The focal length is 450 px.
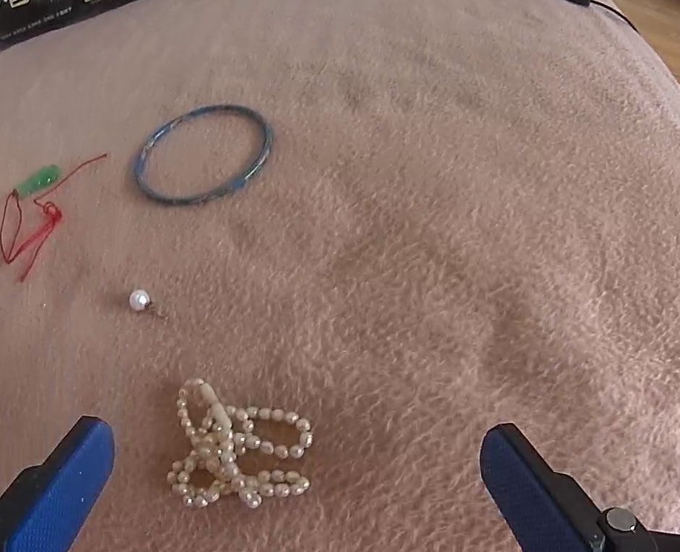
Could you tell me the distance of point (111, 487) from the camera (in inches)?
5.01

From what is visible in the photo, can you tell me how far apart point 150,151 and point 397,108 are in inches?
5.18

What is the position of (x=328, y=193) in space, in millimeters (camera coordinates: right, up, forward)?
(-5, 35, 189)

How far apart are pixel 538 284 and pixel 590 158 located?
8.7 centimetres

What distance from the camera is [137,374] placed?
0.15 metres

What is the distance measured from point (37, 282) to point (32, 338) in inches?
1.22

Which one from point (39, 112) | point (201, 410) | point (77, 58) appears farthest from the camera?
point (77, 58)

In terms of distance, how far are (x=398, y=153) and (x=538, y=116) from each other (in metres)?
0.09

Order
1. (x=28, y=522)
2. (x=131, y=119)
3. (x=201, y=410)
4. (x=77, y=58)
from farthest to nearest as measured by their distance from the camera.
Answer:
(x=77, y=58) > (x=131, y=119) > (x=201, y=410) > (x=28, y=522)

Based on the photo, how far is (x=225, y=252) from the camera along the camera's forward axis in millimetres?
178

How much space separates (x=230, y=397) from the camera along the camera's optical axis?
0.14 m

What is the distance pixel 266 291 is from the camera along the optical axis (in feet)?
0.55

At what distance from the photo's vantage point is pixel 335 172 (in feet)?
0.64

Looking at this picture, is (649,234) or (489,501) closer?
(489,501)

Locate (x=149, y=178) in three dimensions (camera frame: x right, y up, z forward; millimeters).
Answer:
(-94, 49, 203)

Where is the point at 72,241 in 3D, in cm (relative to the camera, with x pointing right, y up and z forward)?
(-12.9, 1.8, 18.7)

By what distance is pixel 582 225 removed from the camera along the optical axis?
6.80 inches

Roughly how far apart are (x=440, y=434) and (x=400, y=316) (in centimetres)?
4.5

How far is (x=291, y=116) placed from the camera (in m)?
0.22

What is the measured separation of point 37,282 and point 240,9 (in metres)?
0.26

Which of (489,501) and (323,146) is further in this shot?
(323,146)

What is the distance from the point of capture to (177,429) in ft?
0.46

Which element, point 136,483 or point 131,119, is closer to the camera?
point 136,483
